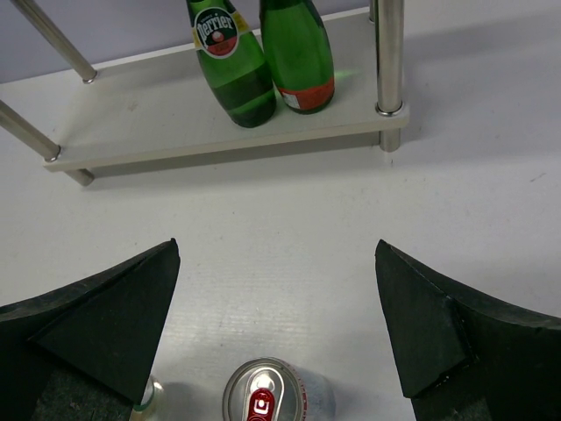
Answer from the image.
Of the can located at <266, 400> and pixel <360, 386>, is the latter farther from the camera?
Yes.

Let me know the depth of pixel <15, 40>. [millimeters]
675

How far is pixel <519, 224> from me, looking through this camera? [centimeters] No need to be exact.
34

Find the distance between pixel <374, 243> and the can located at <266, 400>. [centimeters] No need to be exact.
21

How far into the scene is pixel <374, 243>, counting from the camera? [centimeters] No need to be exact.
37

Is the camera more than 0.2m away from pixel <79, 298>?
No.

